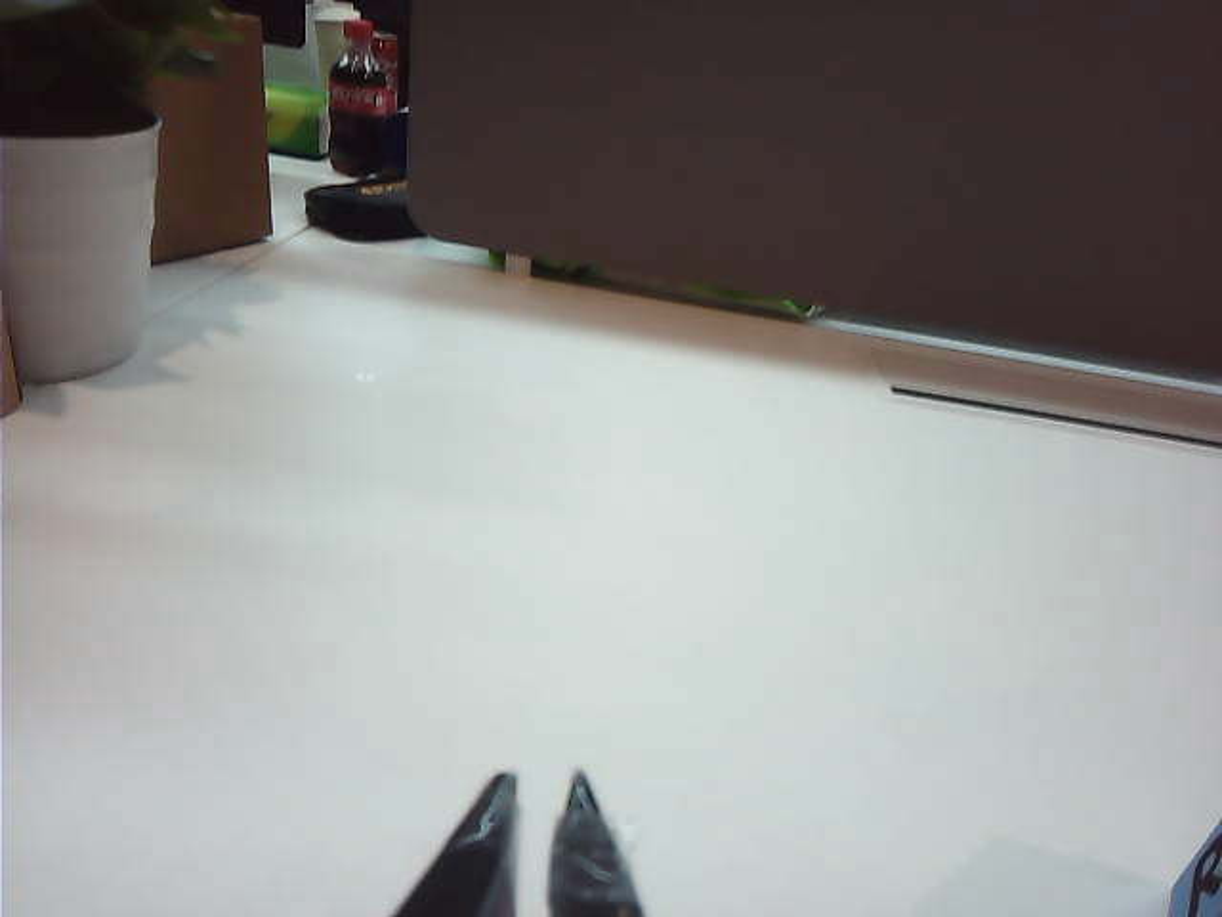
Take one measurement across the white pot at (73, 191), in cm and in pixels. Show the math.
Real size ≈ 13.9 cm
Edges: (80, 138), (80, 375)
Apparent size = 375 - 138 = 237 px
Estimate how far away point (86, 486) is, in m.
0.421
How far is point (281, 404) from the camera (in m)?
0.525
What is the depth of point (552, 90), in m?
0.721
